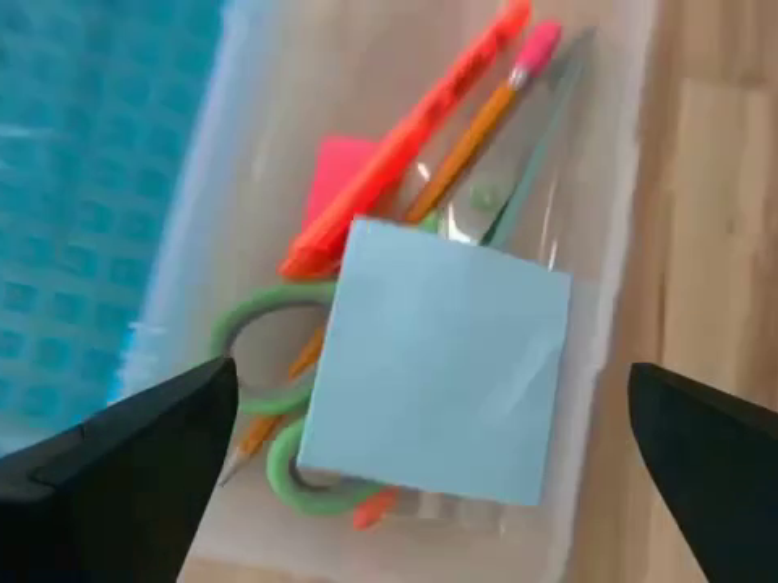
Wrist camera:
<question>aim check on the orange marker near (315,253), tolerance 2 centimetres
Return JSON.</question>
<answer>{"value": false}</answer>
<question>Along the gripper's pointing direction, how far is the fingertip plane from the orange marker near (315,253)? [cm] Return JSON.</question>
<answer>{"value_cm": 6.1}</answer>
